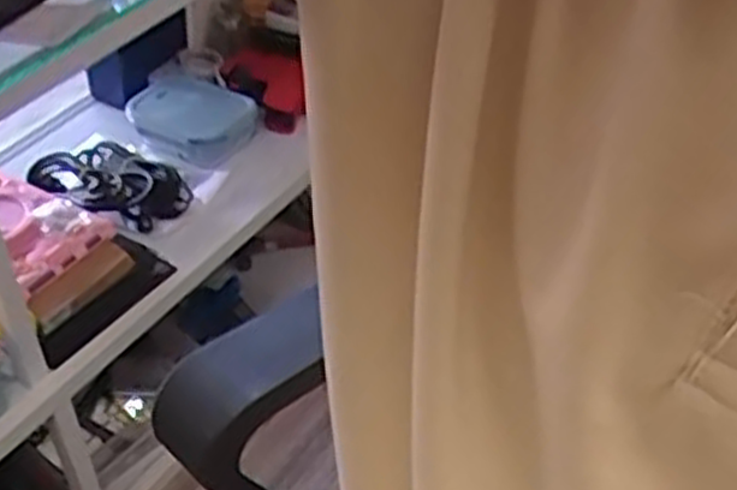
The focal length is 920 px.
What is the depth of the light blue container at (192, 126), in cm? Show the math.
Opposite edges: (133, 97), (247, 142)
True size ~ 17.4 cm
Size in the image = sqrt((247 - 133)**2 + (142 - 97)**2) = 123 px
Depth = focal length * true size / size in the image = 920 * 17.4 / 123 = 130.1 cm
